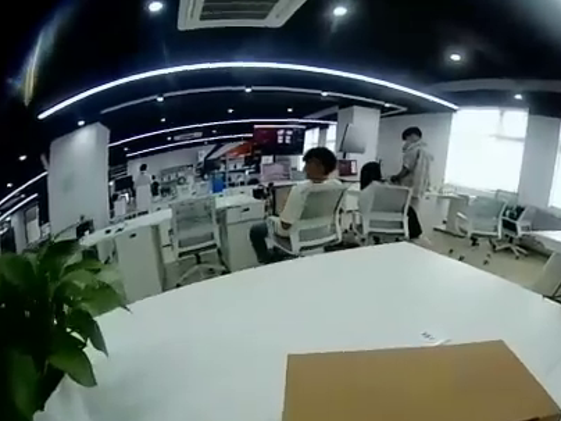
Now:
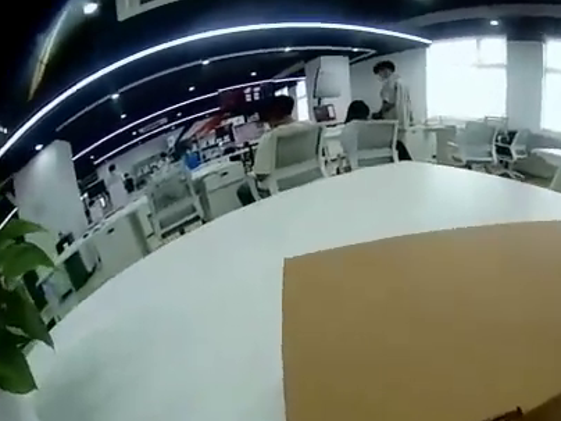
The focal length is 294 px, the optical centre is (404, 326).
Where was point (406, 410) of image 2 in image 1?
out of view
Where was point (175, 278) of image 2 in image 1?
[202, 322]
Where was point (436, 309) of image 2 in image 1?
[356, 400]
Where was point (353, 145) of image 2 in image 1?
[368, 205]
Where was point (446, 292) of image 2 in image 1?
[364, 392]
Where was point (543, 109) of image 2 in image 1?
[554, 186]
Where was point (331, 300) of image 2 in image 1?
[309, 386]
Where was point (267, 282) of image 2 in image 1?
[273, 347]
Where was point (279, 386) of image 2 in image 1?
out of view
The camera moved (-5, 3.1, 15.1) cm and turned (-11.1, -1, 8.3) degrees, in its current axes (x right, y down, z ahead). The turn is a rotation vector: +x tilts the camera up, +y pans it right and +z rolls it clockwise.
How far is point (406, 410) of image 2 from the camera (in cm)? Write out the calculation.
In image 1: out of view, so can't triangulate
Depth by eye ≈ 9.6 cm
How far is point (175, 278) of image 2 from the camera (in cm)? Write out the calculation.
In image 1: (202, 322)
Lens distortion: too large to triangulate
Depth by eye ≈ 37.3 cm
